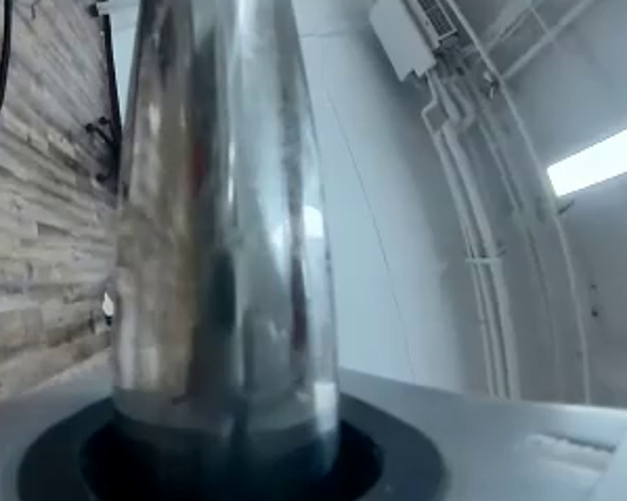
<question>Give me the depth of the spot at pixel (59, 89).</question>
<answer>Around 1.36 m.</answer>
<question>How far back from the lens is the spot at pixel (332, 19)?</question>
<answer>Around 2.99 m.</answer>
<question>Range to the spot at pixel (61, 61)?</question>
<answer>Around 1.40 m.</answer>
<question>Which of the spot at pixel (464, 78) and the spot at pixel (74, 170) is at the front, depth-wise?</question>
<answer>The spot at pixel (74, 170).</answer>
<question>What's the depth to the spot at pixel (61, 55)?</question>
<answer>Around 1.40 m.</answer>
